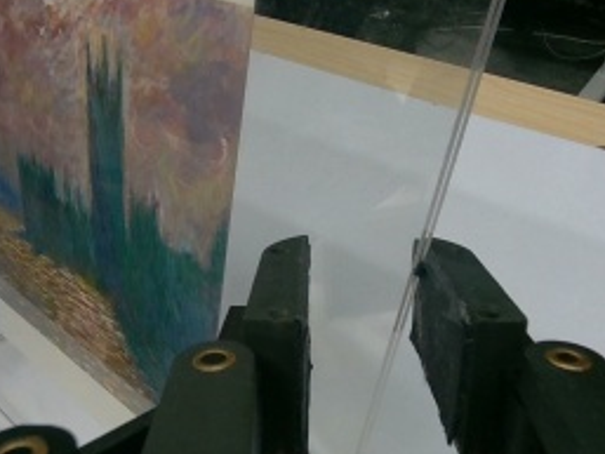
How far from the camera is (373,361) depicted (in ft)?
0.305

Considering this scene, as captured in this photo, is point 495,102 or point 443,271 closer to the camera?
point 443,271

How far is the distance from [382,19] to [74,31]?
88mm

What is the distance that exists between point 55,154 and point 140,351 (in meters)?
0.068

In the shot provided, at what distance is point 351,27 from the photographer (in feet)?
0.261

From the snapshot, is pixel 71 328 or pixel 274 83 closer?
pixel 274 83

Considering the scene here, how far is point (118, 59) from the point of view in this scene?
0.118 m

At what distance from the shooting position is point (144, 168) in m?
0.124

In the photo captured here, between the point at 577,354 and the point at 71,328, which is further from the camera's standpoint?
the point at 71,328

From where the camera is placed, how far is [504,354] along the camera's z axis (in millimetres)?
71

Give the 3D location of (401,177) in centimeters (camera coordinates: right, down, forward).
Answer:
(1.6, -0.8, 8.1)

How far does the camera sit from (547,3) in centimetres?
193.0

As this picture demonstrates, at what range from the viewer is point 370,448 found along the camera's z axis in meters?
0.247

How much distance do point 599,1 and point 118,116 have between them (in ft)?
7.097

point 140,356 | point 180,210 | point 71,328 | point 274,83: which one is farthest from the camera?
point 71,328

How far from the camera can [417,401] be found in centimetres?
26.1

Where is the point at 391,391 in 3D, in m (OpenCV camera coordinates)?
(0.048, 0.088, 0.267)

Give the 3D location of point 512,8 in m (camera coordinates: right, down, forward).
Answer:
(0.765, -0.796, 1.860)

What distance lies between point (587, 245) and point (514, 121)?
16.9cm

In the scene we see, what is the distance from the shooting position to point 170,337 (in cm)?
14.2

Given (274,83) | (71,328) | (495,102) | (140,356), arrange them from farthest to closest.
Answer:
(495,102)
(71,328)
(140,356)
(274,83)

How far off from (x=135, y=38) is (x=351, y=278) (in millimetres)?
69

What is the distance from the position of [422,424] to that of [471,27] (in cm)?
22.6
